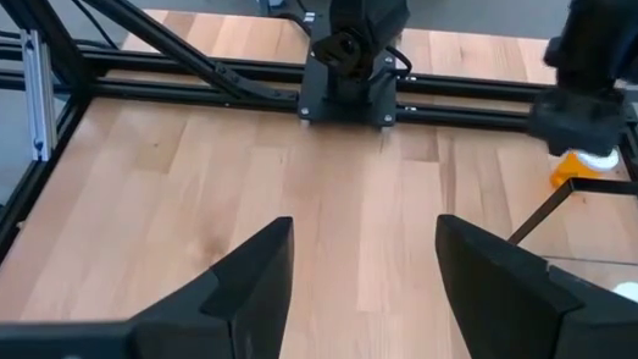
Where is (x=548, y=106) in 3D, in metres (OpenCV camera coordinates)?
(0.153, -0.048, 0.254)

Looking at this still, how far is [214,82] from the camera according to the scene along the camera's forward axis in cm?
49.3

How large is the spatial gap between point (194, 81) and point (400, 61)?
0.979ft

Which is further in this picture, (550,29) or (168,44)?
(550,29)

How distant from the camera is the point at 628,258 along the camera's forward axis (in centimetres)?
42.5

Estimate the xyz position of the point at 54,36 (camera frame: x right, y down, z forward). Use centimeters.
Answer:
(-31.5, -17.1, 46.6)

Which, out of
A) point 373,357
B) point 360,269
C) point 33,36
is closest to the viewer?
point 373,357

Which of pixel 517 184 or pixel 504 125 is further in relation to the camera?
pixel 504 125

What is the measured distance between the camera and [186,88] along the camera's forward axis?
1.749 feet

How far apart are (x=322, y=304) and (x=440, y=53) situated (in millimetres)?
414

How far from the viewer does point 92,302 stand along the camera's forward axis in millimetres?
407

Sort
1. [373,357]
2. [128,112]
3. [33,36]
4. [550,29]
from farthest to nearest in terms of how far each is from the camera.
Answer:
[550,29] > [128,112] > [33,36] > [373,357]

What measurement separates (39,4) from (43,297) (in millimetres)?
318

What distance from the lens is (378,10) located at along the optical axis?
0.391 metres

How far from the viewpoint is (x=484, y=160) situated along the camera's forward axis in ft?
1.613

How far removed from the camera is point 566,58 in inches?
10.75

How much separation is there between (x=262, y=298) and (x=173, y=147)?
0.468 m

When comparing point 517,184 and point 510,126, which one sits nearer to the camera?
point 517,184

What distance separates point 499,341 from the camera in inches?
3.05

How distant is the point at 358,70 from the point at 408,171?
0.137m

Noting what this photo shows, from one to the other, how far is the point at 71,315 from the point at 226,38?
0.422 metres

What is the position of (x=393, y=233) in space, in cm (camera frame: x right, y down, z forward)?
(8.4, 6.0, 44.3)

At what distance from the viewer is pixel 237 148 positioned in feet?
1.647
